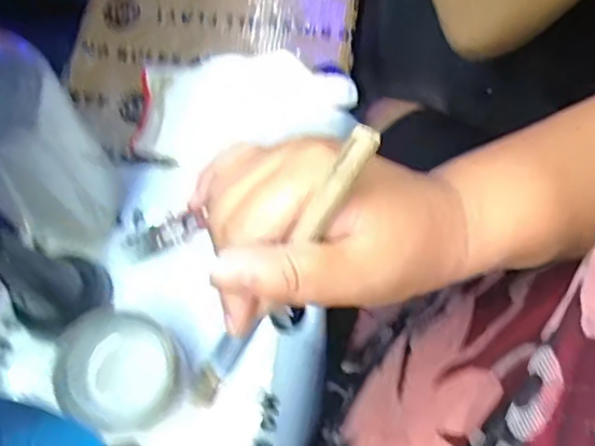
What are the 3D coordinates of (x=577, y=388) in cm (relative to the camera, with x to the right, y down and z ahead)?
(10.3, 6.1, 22.5)

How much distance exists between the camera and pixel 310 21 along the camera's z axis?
0.59 metres

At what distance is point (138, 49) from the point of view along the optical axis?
1.901 feet

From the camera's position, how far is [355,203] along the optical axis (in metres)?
0.24

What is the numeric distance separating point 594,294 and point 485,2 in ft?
1.00

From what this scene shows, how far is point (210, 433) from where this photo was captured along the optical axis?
1.513 feet

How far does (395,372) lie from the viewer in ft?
1.17

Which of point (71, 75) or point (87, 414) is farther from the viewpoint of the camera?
point (71, 75)

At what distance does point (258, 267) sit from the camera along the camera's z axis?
230mm

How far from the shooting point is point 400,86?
733 mm

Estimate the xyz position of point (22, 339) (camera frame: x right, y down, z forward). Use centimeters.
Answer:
(-21.0, 9.0, 49.7)

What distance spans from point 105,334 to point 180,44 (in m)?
0.27

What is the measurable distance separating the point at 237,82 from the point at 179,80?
56 millimetres

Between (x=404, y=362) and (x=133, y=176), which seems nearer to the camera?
(x=404, y=362)

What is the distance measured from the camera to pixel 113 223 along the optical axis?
51.9cm

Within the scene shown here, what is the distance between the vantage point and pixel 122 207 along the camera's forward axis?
52.5 cm

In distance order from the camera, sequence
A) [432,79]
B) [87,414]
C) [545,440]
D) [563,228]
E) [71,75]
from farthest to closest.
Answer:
[432,79], [71,75], [87,414], [563,228], [545,440]

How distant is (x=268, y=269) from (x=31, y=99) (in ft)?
0.70

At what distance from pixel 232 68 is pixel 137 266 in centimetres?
19.0

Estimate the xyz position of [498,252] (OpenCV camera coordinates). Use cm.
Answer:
(9.1, 1.3, 27.9)

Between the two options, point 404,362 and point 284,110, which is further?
point 284,110

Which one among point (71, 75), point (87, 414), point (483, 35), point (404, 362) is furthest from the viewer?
point (71, 75)

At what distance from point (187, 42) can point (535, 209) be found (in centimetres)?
40.2
